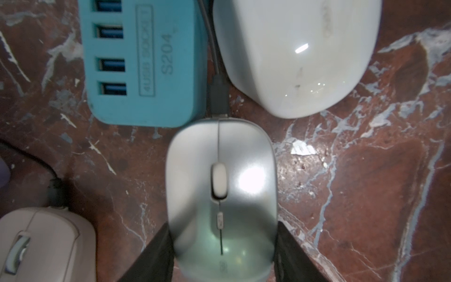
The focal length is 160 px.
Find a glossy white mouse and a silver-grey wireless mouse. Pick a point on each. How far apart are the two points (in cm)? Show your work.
Glossy white mouse: pixel (296, 48), depth ≈ 6.2 cm
Silver-grey wireless mouse: pixel (221, 171), depth ≈ 7.4 cm
Gap in the image plane ≈ 5.6 cm
Depth gap = 7.4 − 6.2 = 1.2 cm
Straight-line distance = √(gap in the image plane² + depth gap²) = √(5.6² + 1.2²) = 5.7 cm
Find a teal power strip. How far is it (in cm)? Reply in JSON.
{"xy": [144, 39], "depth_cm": 6.7}
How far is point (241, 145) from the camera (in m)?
0.074
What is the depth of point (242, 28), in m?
0.064
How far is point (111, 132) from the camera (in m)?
0.107
